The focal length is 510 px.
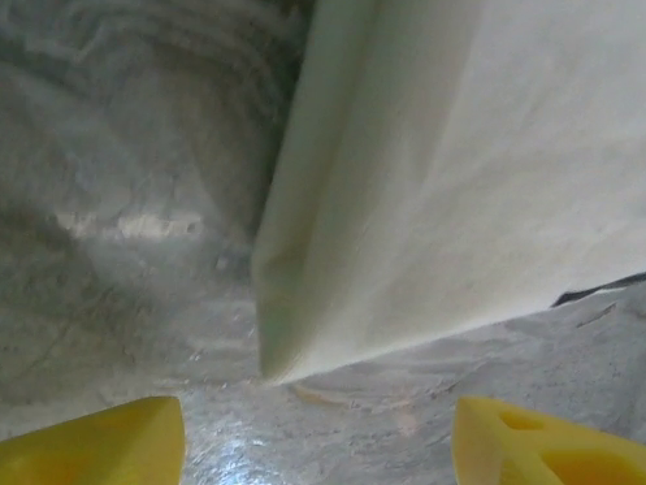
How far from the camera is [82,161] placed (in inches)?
2.76

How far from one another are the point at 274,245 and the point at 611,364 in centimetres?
24.0

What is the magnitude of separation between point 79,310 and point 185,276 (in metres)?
0.02

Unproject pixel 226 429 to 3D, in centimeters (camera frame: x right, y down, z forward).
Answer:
(-2.4, 4.6, 12.5)

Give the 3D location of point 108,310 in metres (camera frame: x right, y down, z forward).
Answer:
(-0.037, 0.012, 0.087)

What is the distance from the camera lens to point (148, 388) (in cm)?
10.3

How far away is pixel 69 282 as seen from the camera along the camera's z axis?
0.08 metres

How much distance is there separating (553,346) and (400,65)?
0.17m

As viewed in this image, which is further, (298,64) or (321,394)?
(321,394)

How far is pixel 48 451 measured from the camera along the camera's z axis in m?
0.07

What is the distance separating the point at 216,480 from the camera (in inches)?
5.34

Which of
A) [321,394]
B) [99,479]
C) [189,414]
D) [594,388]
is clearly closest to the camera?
[99,479]

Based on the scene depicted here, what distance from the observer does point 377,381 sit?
0.488ft

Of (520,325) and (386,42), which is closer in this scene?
(386,42)

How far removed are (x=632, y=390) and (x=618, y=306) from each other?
5.46 inches

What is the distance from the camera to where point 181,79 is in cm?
7.1

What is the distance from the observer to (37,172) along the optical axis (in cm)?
6.8

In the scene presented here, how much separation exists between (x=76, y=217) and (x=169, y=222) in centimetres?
1.4

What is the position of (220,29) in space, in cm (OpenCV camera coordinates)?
(-1.4, -2.9, 6.9)

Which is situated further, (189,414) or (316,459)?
(316,459)

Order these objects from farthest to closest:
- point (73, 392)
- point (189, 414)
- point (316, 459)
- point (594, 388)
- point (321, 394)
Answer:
point (594, 388) → point (316, 459) → point (321, 394) → point (189, 414) → point (73, 392)

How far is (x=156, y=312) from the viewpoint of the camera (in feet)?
0.30

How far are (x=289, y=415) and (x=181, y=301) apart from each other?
0.06m
